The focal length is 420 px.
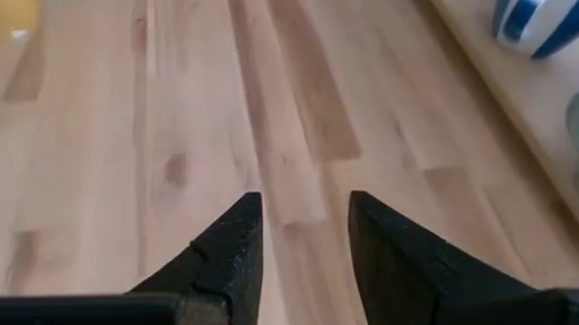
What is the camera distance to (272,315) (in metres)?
0.276

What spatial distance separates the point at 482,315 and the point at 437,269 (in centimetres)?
1.5

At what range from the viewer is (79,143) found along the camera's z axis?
335 mm

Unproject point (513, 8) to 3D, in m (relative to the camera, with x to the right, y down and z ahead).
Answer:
(0.174, -0.120, 0.327)

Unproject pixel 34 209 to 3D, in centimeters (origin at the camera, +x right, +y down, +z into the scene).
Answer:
(-18.7, 3.4, 29.9)

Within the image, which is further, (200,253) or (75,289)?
(75,289)

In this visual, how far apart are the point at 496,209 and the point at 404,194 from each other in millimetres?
72

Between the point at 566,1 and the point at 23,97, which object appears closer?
the point at 566,1

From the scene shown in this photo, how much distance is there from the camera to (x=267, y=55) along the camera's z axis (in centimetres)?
41.3

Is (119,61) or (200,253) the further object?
(119,61)

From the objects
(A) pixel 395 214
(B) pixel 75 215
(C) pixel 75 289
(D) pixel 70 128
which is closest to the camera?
(A) pixel 395 214

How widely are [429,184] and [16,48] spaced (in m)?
0.401

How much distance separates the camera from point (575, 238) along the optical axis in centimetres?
33.0

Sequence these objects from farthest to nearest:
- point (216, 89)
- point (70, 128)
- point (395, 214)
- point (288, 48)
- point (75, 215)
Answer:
point (288, 48)
point (216, 89)
point (70, 128)
point (75, 215)
point (395, 214)

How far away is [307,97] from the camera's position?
38.6 centimetres

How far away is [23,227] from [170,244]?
105 millimetres

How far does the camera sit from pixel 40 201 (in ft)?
0.993

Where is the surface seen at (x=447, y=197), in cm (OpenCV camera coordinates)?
(12.4, 2.7, 34.0)

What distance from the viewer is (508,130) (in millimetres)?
386

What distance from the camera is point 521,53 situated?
0.373m

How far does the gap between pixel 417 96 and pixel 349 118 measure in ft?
0.248

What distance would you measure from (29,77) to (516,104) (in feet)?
1.388

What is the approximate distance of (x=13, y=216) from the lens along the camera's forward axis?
0.294m
